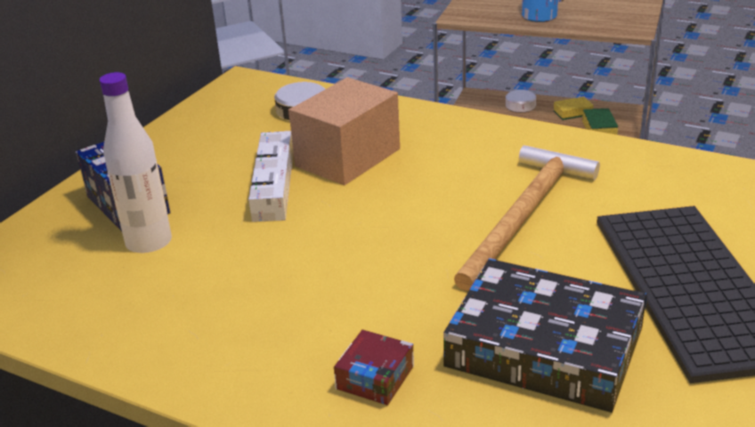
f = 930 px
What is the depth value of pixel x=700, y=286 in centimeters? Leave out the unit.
105.2
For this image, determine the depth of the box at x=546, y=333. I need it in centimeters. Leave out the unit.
94.5
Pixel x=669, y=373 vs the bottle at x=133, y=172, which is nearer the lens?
pixel x=669, y=373
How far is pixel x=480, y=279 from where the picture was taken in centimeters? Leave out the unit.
102.6
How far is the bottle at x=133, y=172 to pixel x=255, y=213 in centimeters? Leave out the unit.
17.7
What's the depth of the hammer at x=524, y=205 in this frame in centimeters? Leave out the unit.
119.6
